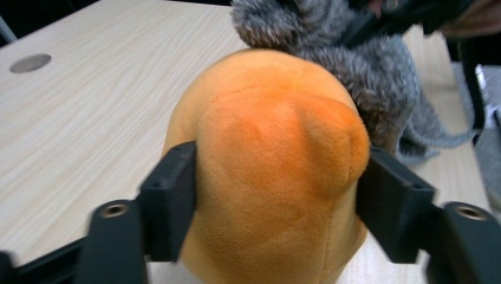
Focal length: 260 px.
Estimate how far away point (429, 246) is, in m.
0.068
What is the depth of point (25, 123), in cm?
26.3
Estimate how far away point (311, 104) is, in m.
0.076
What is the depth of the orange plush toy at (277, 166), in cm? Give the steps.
True span ≈ 5.4 cm
Edge pixels: (196, 166), (365, 166)
Apparent span = 365 - 196 = 169 px
Distance from the camera = focal length × true span / apparent span = 260 × 5.4 / 169 = 8.3 cm
